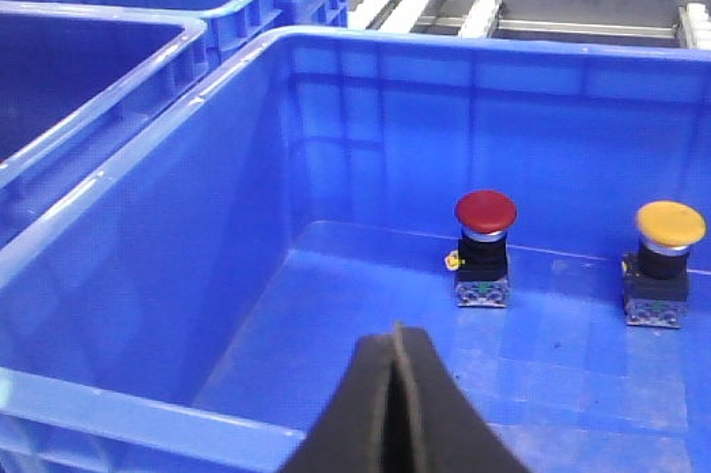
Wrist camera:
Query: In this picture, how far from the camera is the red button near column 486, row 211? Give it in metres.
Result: 0.405m
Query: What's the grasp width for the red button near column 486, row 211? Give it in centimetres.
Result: 3.6cm
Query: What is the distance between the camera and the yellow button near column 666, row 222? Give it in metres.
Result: 0.385m
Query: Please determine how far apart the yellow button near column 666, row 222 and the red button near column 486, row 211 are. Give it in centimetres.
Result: 10.3cm
